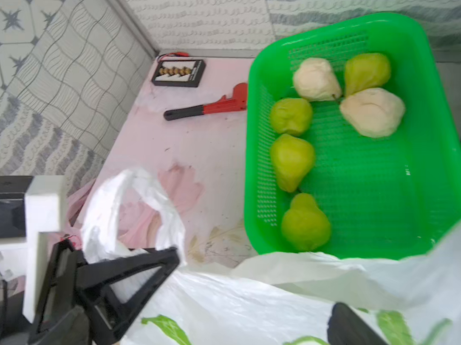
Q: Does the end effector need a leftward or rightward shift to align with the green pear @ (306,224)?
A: right
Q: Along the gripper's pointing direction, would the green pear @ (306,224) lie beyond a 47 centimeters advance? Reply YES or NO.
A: NO
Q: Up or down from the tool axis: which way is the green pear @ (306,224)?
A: down
